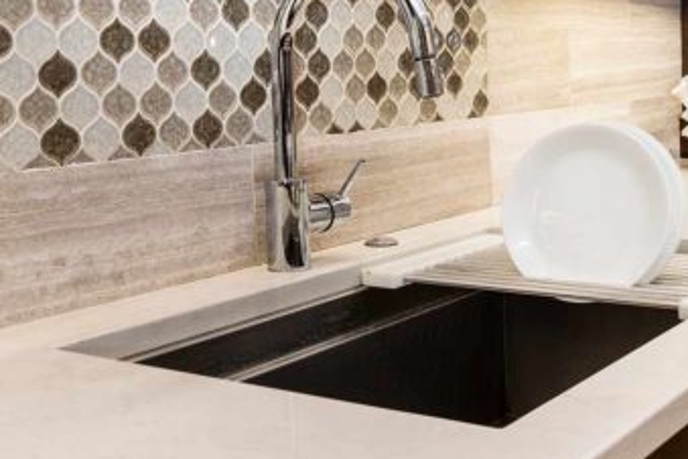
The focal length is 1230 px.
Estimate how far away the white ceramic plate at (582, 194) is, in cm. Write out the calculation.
Edge pixels: (500, 206), (687, 206)
True size ~ 24.4 cm
Apparent size = 687 - 500 = 187 px
Depth = focal length * true size / apparent size = 1230 * 24.4 / 187 = 160.5 cm
